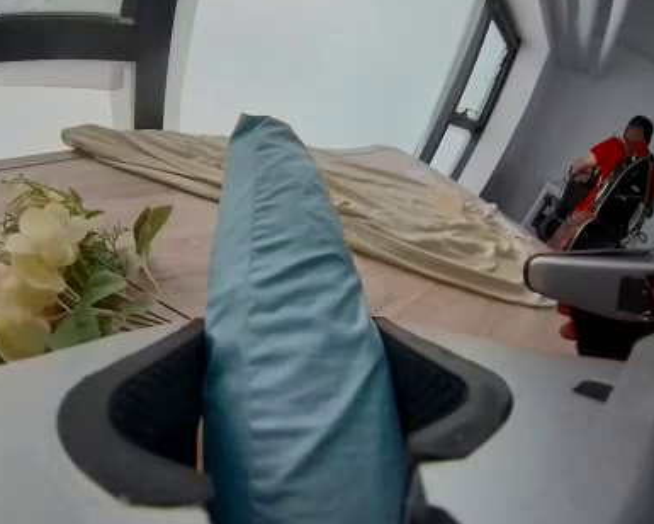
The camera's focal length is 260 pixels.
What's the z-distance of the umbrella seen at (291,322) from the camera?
93 mm.
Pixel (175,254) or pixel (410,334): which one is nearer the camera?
Pixel (410,334).
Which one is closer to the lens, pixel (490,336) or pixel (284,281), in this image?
Pixel (284,281).
